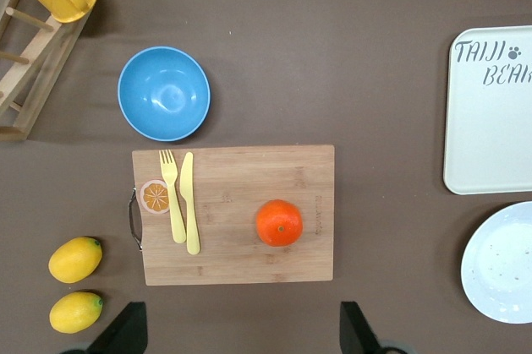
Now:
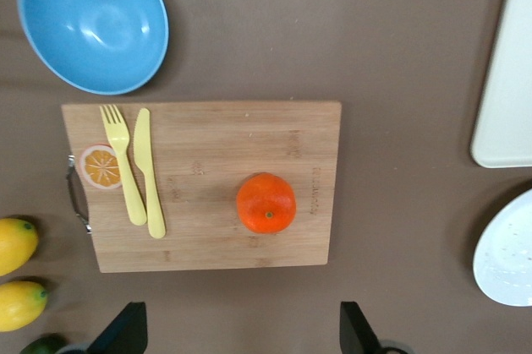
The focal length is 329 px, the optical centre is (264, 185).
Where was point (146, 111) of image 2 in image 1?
[191, 154]
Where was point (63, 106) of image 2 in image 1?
[133, 152]
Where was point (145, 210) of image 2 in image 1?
[185, 231]
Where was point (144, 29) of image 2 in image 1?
[192, 98]
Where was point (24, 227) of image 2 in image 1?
[95, 243]
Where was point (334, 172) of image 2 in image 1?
[333, 199]
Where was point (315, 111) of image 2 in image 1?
[314, 151]
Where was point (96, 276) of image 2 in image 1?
[142, 290]
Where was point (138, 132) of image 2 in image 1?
[184, 169]
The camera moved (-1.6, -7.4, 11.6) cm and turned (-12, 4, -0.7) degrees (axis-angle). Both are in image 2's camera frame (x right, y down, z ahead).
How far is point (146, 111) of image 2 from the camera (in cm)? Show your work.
Same point in image 1: (191, 154)
Lens distortion: small
With the camera's turn undone = (191, 154) rotated by (12, -4, 0.7) degrees = (163, 80)
Parallax in y = 80 - 111 = -31 px
Pixels from centre = 80 - 185 = -105 px
Depth = (focal length × move down - pixels from centre × move ahead) / parallax = (329 × (-7.4) - (-105) × 11.6) / (-31) = (-2434.6 - (-1218)) / (-31) = -1216.6 / (-31) = 39.2 cm
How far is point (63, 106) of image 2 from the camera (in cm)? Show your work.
Same point in image 1: (133, 152)
Lens distortion: small
With the camera's turn undone = (133, 152) rotated by (12, -4, 0.7) degrees = (100, 76)
Parallax in x = 100 - 63 = 37 px
Pixels from centre = 100 - 264 = -164 px
Depth = (focal length × move right - pixels from centre × move ahead) / parallax = (329 × (-1.6) - (-164) × 11.6) / 37 = (-526.4 - (-1902.4)) / 37 = 1376 / 37 = 37.2 cm
